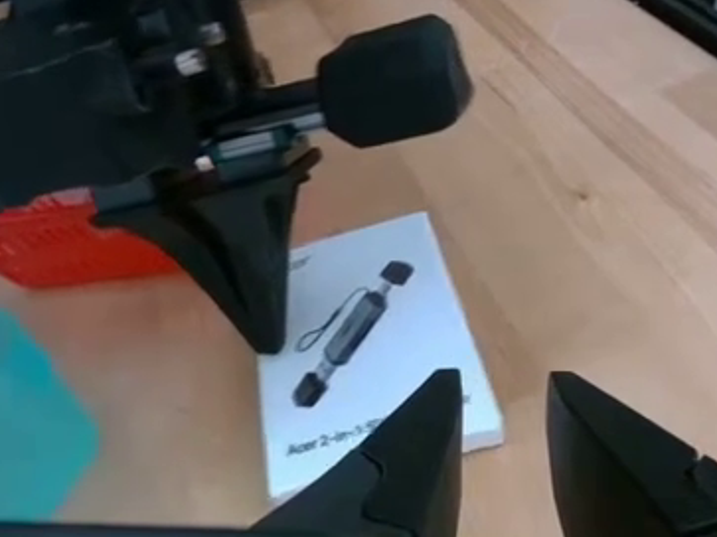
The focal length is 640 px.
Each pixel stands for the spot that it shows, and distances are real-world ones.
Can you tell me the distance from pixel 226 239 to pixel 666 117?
9.52 inches

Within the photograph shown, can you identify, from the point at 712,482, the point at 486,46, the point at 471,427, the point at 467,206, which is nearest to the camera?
the point at 712,482

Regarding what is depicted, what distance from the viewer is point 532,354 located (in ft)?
0.820

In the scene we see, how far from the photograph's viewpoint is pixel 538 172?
32.1 cm

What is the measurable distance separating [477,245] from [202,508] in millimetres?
161

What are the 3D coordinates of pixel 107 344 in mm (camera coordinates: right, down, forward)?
(-115, 36, 309)

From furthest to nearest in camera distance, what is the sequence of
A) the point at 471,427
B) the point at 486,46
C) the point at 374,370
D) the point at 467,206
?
the point at 486,46, the point at 467,206, the point at 374,370, the point at 471,427

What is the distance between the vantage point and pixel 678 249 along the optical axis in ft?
0.879

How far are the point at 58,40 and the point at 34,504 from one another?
0.566 feet

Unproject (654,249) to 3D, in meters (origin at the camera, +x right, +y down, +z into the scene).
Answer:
(0.132, -0.008, 0.271)

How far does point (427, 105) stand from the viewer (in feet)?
0.629

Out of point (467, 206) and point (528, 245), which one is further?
point (467, 206)

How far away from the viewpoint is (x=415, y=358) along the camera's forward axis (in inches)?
9.65

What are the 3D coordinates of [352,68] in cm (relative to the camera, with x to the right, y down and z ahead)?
(-0.1, -5.9, 19.3)

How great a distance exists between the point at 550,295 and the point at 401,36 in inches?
5.23

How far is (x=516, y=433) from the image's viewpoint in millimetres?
229

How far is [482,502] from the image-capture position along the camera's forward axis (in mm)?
215

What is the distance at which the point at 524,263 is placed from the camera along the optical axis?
0.927ft

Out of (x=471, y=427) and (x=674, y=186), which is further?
(x=674, y=186)

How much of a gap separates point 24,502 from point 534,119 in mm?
297

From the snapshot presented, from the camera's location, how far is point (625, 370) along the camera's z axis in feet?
0.772
